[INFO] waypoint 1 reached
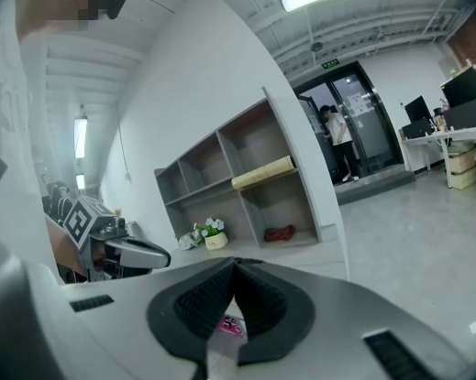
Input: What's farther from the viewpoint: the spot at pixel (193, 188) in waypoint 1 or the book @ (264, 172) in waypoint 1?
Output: the spot at pixel (193, 188) in waypoint 1
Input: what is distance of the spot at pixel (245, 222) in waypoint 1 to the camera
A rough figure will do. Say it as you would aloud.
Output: seventy-five centimetres
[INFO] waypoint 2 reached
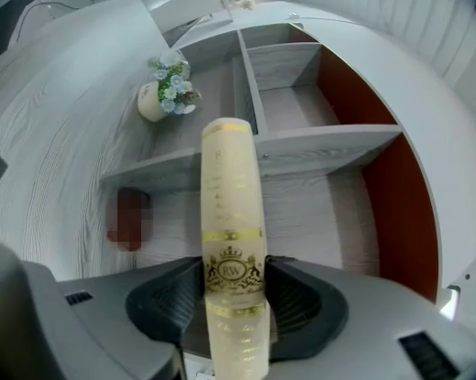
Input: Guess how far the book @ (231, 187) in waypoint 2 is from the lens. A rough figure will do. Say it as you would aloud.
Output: nine centimetres
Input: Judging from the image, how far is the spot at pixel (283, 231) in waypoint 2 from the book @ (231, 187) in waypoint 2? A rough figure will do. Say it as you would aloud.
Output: nineteen centimetres
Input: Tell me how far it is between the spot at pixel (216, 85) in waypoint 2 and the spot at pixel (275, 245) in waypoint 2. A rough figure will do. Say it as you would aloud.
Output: fifty-five centimetres
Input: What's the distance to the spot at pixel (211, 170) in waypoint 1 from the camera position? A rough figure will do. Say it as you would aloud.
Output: seventy-nine centimetres
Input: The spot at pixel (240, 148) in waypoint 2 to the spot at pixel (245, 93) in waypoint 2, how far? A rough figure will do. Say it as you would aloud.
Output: thirty-six centimetres
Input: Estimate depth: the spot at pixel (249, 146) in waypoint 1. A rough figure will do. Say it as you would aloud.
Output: sixty-five centimetres
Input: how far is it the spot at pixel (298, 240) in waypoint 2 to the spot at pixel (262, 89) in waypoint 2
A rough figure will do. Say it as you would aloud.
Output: forty-three centimetres
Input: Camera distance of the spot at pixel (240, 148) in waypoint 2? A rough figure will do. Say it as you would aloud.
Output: ten centimetres
